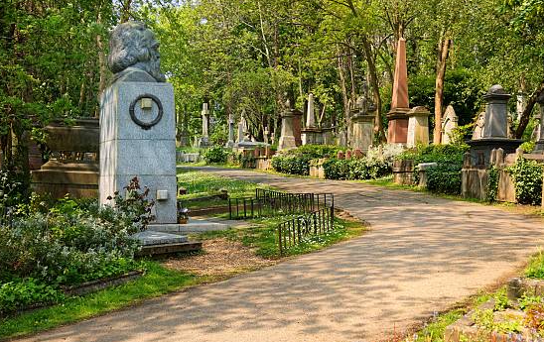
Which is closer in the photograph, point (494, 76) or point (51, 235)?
point (51, 235)

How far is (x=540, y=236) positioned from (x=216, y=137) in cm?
5321

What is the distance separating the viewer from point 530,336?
13.4 ft

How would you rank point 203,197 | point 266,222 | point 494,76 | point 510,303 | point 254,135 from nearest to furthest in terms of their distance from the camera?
point 510,303 → point 266,222 → point 203,197 → point 494,76 → point 254,135

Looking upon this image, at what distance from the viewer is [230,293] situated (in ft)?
22.2

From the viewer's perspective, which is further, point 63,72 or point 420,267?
point 63,72

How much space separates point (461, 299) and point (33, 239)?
5.19 meters

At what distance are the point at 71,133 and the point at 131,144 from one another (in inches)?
210

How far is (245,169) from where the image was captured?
3719 centimetres

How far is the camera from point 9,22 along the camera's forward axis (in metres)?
11.9

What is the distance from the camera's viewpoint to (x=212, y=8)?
45.4 metres

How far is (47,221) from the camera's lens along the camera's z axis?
8073 mm

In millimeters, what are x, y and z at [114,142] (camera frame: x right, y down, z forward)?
(-2979, -545, 10689)

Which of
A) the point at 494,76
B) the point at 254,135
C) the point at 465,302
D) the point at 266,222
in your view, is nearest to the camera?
the point at 465,302

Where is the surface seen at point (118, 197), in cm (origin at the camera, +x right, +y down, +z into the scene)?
(-260, 45, 958)

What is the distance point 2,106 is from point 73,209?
116 inches

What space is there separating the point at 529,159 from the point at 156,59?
1022 cm

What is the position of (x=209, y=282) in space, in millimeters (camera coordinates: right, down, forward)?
(-824, 1477, 7512)

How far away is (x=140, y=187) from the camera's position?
420 inches

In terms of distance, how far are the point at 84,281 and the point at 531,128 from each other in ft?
112

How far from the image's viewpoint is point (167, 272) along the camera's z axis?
788cm

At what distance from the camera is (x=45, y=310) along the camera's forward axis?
621cm

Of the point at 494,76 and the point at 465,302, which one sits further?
the point at 494,76
